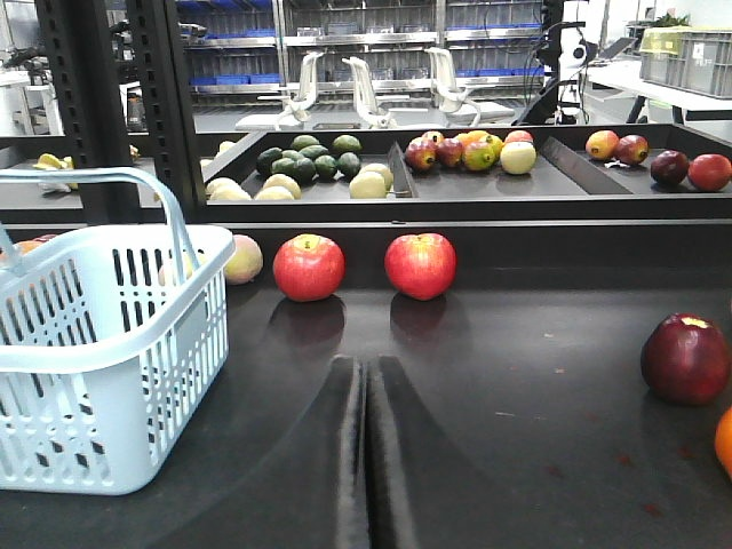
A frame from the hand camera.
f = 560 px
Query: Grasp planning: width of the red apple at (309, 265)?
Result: 3.8 inches
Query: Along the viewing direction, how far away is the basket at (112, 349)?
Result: 15.4 inches
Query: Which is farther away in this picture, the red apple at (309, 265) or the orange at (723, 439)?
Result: the red apple
